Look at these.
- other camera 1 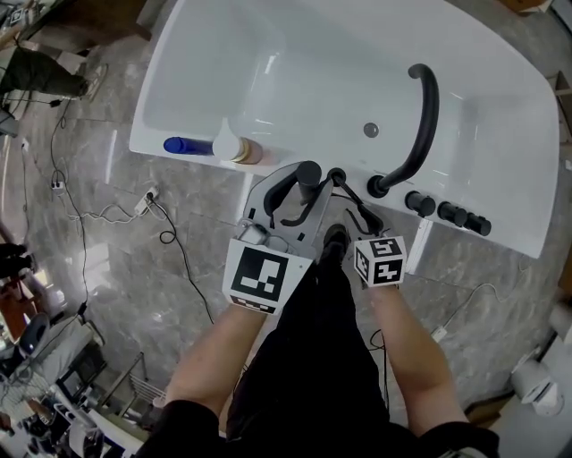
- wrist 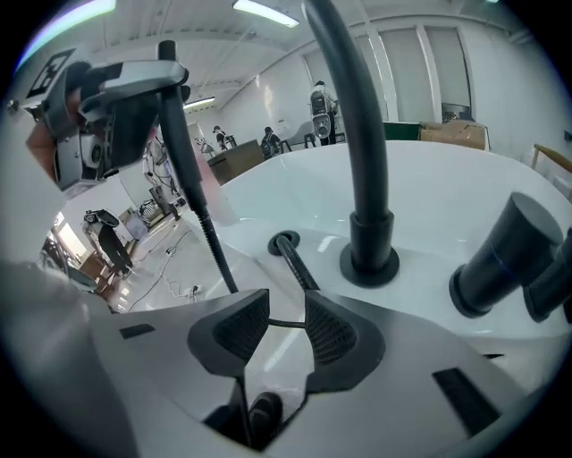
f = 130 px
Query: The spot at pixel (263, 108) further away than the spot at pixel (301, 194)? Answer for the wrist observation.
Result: Yes
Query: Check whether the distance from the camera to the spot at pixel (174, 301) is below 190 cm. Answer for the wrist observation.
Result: Yes
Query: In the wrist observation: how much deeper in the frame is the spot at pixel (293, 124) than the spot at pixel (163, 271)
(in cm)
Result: Roughly 196 cm
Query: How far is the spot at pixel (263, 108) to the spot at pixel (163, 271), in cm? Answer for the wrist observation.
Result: Roughly 464 cm
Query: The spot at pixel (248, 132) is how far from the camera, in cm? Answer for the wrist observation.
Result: Roughly 425 cm
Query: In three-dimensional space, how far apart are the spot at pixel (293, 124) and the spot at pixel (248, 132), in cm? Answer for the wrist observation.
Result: Roughly 198 cm
